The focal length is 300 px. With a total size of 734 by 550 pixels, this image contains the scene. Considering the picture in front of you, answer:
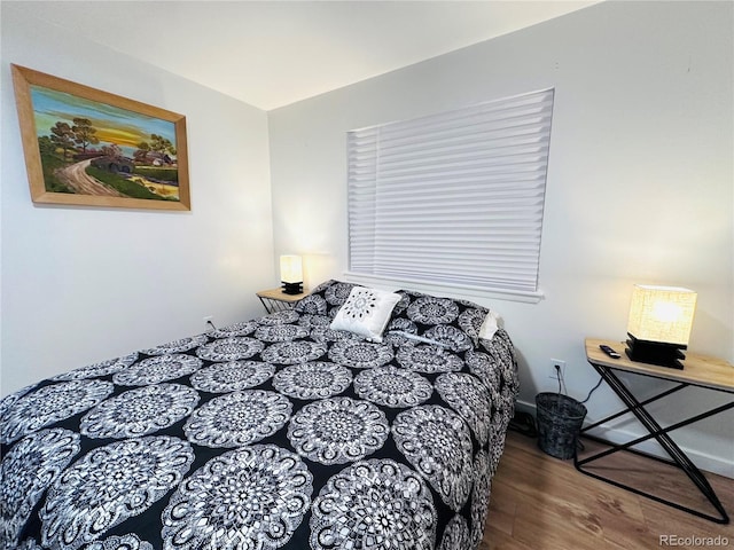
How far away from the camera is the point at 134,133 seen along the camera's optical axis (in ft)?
7.29

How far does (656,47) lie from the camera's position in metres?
1.55

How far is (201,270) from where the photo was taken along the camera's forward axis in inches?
108

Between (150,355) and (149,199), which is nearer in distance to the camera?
(150,355)

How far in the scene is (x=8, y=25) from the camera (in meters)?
1.70

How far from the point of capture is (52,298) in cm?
196

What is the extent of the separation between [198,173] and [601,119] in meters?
2.99

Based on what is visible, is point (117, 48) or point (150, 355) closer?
point (150, 355)

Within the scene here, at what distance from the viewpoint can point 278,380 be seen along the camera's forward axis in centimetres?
135

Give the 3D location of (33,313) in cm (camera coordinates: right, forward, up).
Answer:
(-212, 190, -24)

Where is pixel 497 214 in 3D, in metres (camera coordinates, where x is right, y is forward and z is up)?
(0.90, 2.06, 0.42)

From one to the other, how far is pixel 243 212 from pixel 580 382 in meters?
3.15

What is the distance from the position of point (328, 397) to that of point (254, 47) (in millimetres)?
2343

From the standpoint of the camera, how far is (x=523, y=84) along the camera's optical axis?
6.21 feet

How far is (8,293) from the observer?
71.1 inches

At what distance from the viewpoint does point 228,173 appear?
2891 millimetres

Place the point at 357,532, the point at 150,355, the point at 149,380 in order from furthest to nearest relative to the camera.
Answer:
the point at 150,355 → the point at 149,380 → the point at 357,532

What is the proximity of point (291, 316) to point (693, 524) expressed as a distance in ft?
7.85

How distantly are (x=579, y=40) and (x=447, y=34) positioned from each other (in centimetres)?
76

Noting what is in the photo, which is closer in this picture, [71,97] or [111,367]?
[111,367]

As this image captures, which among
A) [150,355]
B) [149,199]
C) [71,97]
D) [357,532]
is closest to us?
[357,532]

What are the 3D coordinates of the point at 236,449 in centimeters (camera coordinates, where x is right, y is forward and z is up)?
(-39, 90, -53)

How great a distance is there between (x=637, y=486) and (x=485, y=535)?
0.91 m
